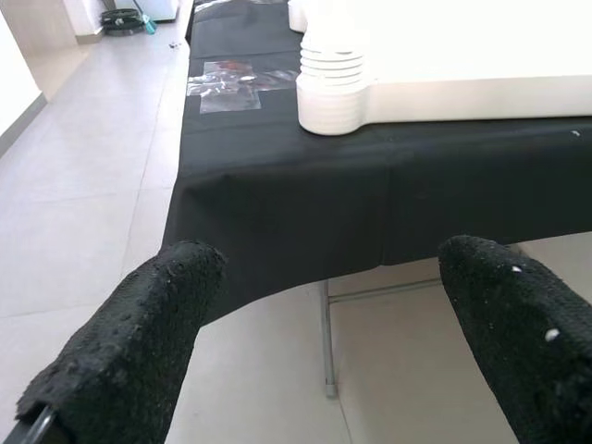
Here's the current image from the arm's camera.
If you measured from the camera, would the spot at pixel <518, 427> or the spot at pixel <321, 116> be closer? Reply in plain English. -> The spot at pixel <518, 427> sits closer.
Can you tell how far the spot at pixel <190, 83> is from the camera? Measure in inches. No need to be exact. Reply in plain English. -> Its depth is about 16 in.
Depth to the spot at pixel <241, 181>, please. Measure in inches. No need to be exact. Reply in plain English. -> I'd say 10 in.
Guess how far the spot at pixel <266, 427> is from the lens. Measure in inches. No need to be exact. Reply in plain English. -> Maybe 32 in.
